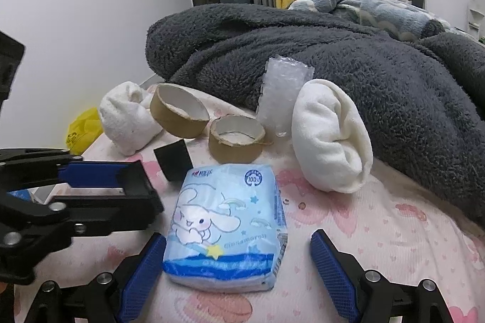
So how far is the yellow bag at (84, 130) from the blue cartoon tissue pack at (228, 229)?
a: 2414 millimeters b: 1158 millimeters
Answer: b
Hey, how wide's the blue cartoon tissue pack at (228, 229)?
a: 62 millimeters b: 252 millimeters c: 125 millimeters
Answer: a
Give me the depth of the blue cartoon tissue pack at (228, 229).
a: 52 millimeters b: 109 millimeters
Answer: b
